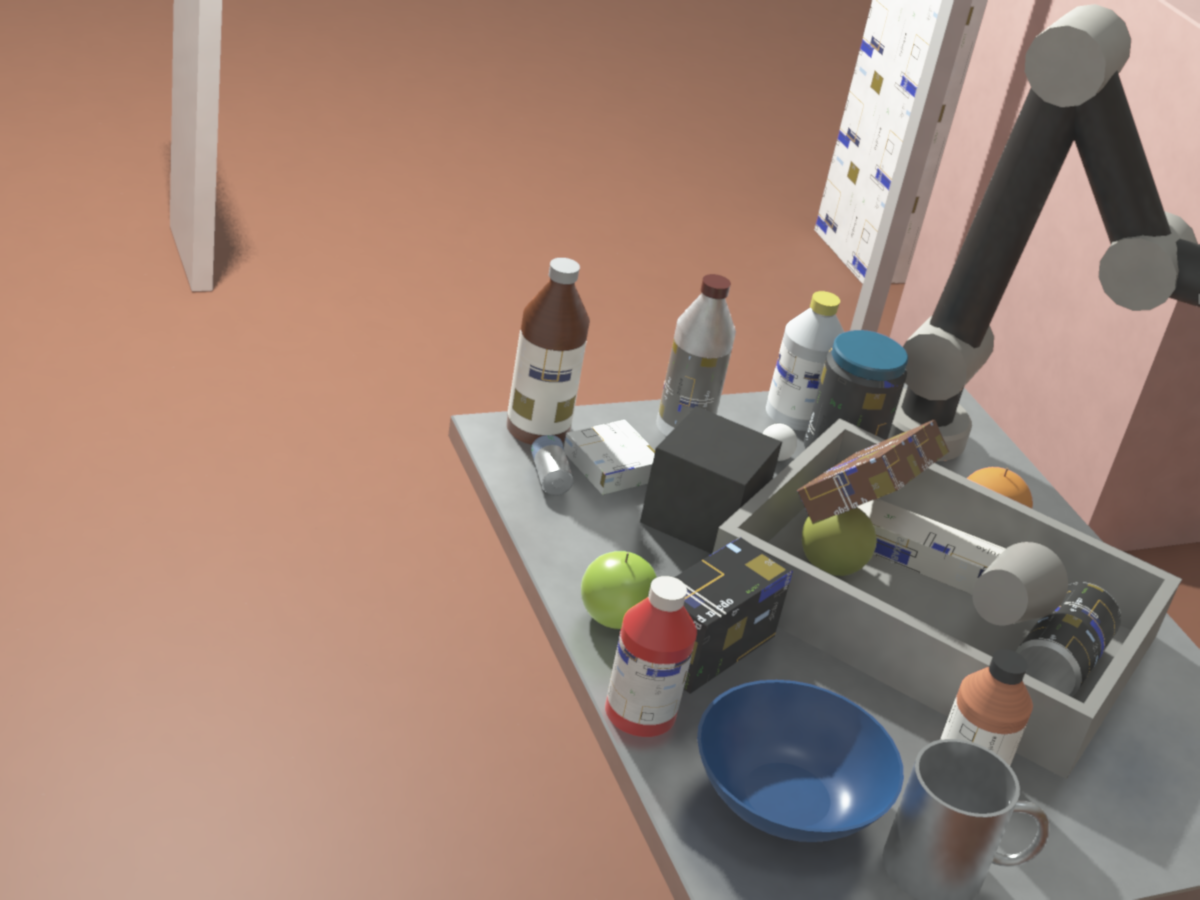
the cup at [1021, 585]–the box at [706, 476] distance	1 foot
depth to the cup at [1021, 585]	5 feet
